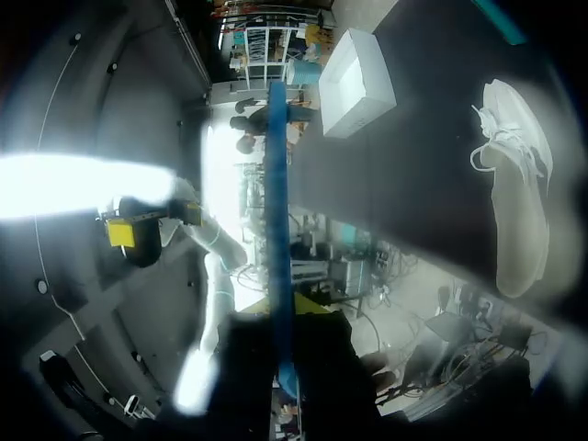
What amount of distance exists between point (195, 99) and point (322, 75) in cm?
506.3

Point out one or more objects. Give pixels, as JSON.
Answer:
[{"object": "insole", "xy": [277, 211]}, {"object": "sneaker", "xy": [514, 197]}]

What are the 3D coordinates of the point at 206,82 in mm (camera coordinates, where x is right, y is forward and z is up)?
(-2209, 3901, 3819)

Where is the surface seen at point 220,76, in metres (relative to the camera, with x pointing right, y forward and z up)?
(-1.869, 4.063, 4.098)

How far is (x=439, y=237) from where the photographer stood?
1.040 feet

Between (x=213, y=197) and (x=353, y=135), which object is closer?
(x=353, y=135)

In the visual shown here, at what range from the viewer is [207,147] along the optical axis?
4311mm

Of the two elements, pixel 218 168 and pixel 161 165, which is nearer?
pixel 161 165

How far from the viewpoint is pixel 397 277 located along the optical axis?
4.885 ft

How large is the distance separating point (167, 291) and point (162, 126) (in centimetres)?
338.3

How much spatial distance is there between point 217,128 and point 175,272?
3628mm

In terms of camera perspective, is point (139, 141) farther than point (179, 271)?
No

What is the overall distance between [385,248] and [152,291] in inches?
145.38

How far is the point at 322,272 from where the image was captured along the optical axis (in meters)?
2.221

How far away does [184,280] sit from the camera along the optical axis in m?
3.933

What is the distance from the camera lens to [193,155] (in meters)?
4.281

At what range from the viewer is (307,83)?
120.22 inches

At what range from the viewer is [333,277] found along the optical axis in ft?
6.655
